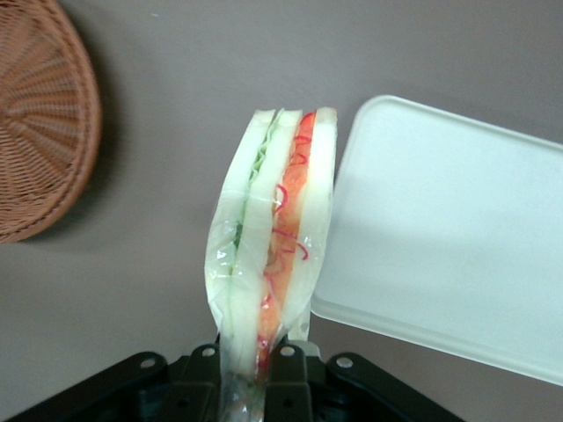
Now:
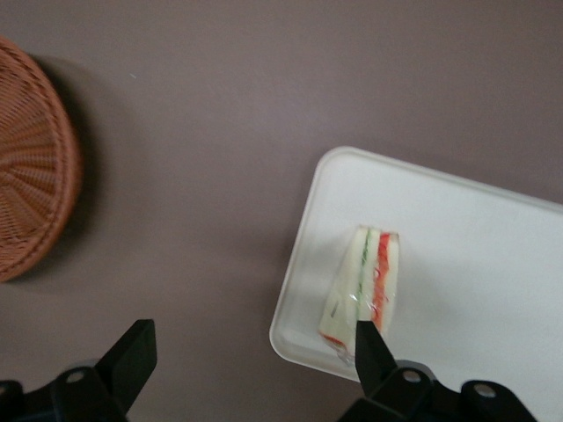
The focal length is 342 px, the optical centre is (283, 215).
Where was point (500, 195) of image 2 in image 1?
[544, 146]
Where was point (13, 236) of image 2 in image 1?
[29, 193]
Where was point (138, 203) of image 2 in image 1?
[163, 156]
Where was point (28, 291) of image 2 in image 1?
[47, 251]
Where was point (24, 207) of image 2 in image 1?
[39, 161]
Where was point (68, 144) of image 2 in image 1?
[90, 88]
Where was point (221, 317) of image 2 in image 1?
hidden
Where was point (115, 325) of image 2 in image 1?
[140, 285]
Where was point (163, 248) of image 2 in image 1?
[190, 204]
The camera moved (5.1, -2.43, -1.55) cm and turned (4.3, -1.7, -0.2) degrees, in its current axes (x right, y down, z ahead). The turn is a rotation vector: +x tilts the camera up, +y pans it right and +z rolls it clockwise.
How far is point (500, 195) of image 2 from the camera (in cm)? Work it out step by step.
Same point in image 1: (544, 146)
Lens distortion: small
Without the rotation = (544, 146) rotated by (-4.3, 1.7, 0.2) degrees = (557, 172)
Parallax in x = 557 - 500 = 57 px
Pixels from centre = 557 - 283 = 274 px
Depth = (focal length * move right - pixels from centre * move ahead) / parallax = (342 * 5.1 - 274 * (-1.55)) / 57 = (1744.2 - (-424.7)) / 57 = 2168.9 / 57 = 38.1 cm
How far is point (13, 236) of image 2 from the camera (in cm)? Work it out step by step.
Same point in image 1: (29, 193)
Lens distortion: small
Without the rotation = (29, 193) rotated by (-4.3, 1.7, 0.2) degrees = (45, 218)
Parallax in x = 45 - 13 = 32 px
Pixels from centre = 45 - 283 = -238 px
Depth = (focal length * move right - pixels from centre * move ahead) / parallax = (342 * 5.1 - (-238) * (-1.55)) / 32 = (1744.2 - 368.9) / 32 = 1375.3 / 32 = 43.0 cm
